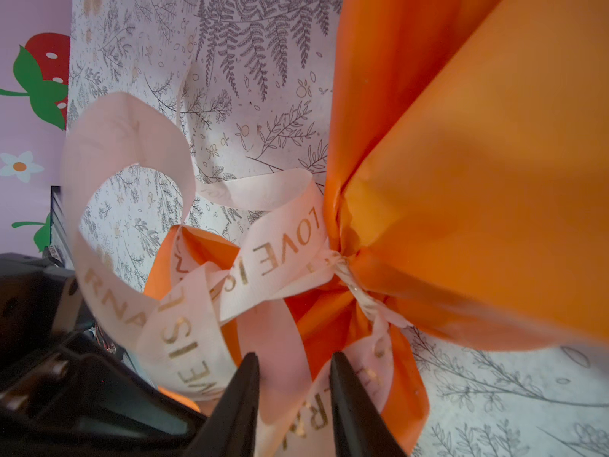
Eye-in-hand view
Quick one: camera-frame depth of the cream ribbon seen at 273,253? 3.6 inches
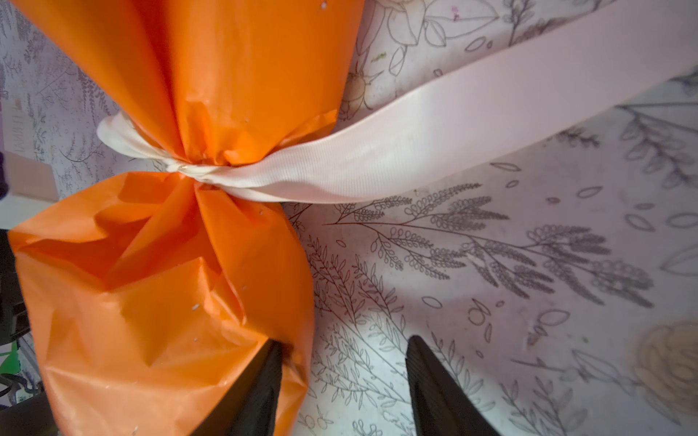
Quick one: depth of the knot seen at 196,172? 4.0 inches
